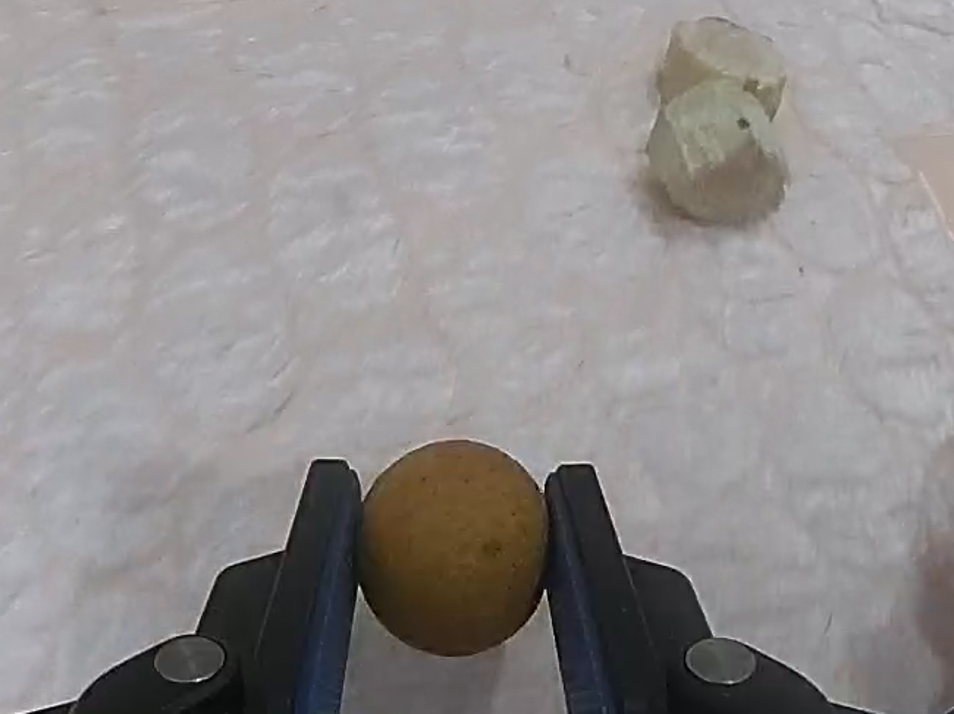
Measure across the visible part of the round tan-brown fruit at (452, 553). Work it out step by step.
Actual size ≈ 2.8 cm
Opposite edges: (452, 440), (452, 656)
Apparent size = 656 - 440 = 216 px
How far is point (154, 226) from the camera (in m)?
0.185
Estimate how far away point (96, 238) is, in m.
0.182
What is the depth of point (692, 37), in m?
0.213
